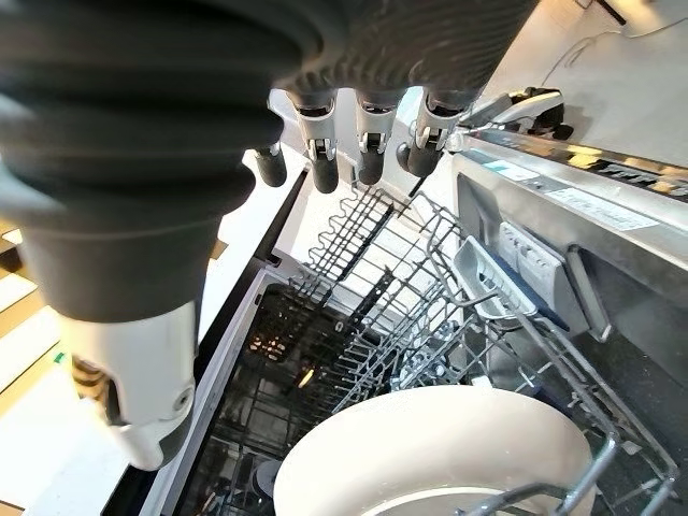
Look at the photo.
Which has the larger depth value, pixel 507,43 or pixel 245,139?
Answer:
pixel 507,43
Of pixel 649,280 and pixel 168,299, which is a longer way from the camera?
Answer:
pixel 649,280
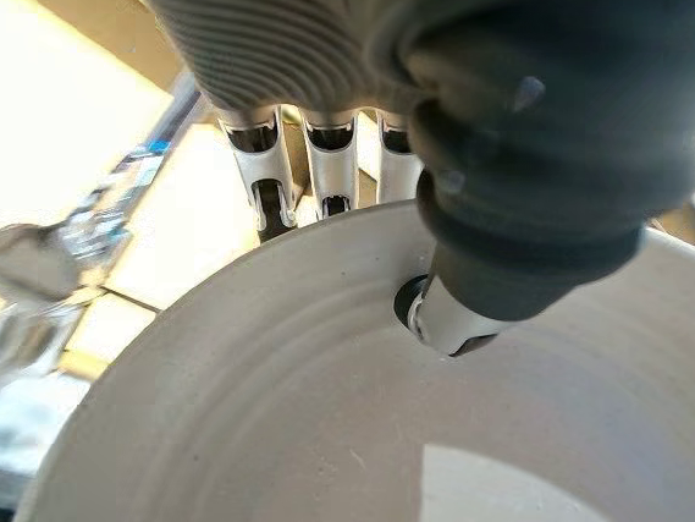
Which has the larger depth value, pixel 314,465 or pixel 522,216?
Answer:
pixel 314,465
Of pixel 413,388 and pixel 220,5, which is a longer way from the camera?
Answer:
pixel 413,388
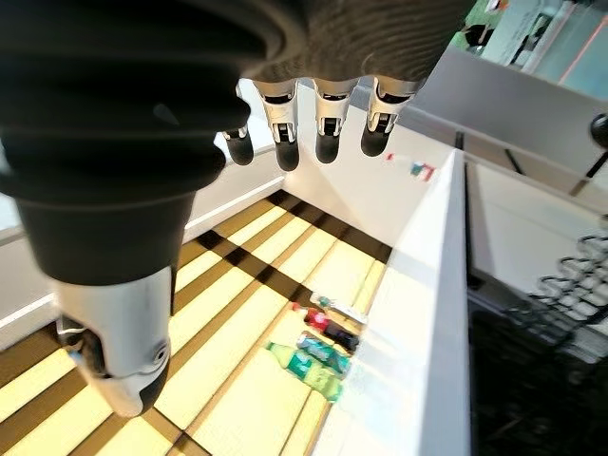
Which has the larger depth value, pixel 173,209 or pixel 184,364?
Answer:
pixel 184,364
